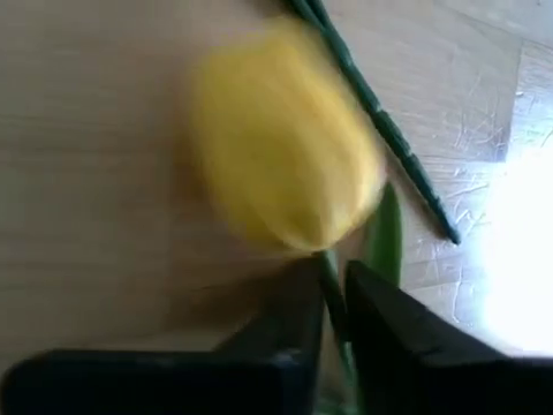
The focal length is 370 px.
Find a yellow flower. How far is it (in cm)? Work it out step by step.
Position in the image: (281, 149)
Endpoints: (223, 46), (337, 242)
Apparent span = √((337 − 223)² + (242 − 46)²) = 227 px
Physical span ≈ 4.8 cm
Distance from the camera = focal length × physical span ÷ apparent span = 370 × 4.8 ÷ 227 = 7.8 cm
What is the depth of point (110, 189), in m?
0.069
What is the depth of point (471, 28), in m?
0.109
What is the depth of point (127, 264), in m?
0.072
